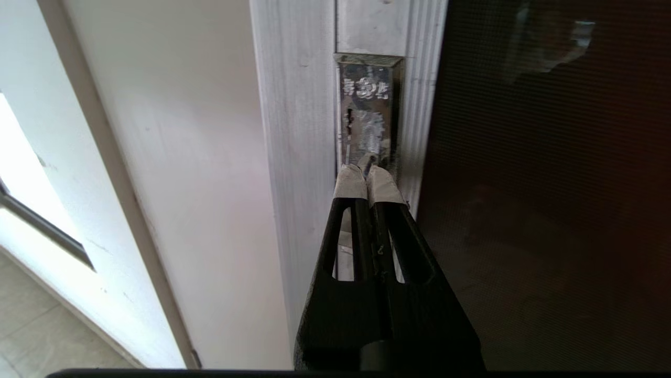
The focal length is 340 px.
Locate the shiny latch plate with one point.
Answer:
(369, 113)

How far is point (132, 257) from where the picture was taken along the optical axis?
0.953 m

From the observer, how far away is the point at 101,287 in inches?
51.35

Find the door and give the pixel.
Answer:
(551,184)

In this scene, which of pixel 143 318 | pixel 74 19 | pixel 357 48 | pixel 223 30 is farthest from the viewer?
pixel 143 318

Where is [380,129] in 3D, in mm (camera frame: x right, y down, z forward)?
(17, -25, 136)

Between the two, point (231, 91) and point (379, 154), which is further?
point (231, 91)

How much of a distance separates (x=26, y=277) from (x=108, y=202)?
172.3 centimetres

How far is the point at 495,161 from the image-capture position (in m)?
0.311

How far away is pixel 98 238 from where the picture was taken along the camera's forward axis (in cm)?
105.9

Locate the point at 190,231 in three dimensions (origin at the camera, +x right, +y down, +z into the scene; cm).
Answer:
(-33.3, 8.6, 76.6)

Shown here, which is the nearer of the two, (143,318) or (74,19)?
(74,19)

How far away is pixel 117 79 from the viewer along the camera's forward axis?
650 millimetres

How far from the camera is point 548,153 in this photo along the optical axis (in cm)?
29.6

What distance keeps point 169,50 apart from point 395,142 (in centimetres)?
52.9

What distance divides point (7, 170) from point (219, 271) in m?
1.528

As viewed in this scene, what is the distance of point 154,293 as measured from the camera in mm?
997

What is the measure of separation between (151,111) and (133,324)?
103.1 centimetres

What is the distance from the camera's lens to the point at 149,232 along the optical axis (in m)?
0.904
